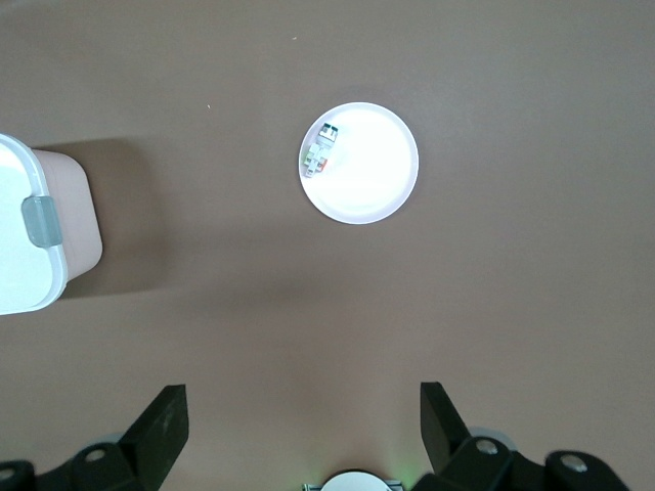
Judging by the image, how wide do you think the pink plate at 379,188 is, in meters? 0.184 meters
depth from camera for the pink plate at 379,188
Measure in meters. 0.628 meters
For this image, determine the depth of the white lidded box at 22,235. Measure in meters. 0.509 meters
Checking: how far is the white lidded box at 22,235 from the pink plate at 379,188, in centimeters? 49.8 centimeters
